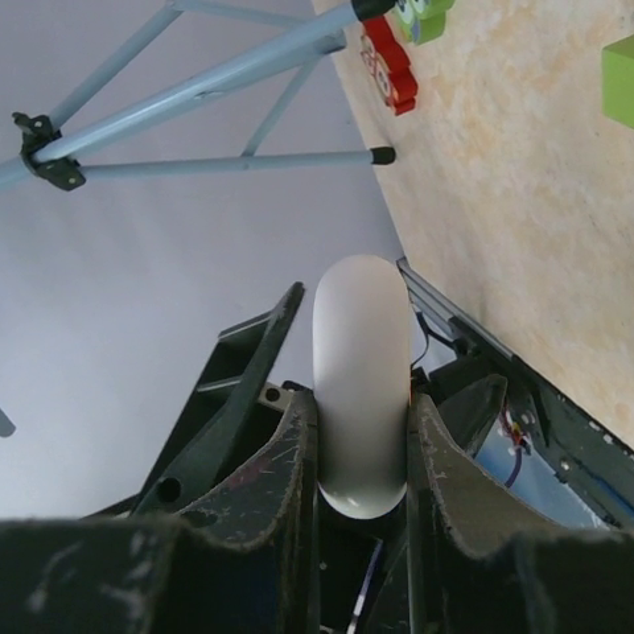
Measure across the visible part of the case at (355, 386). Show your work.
Actual span ≈ 2.3 cm
Opposite edges: (315, 384), (410, 390)
Apparent span = √((410 − 315)² + (390 − 384)²) = 95 px
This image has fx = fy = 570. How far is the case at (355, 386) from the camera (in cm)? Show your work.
Depth = focal length × actual span / apparent span = 570 × 2.3 / 95 = 13.8 cm
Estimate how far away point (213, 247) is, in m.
0.77
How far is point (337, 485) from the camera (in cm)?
8.5
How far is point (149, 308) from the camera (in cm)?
77.7
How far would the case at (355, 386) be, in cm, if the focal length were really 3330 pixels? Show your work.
Depth = focal length × actual span / apparent span = 3330 × 2.3 / 95 = 80.6 cm
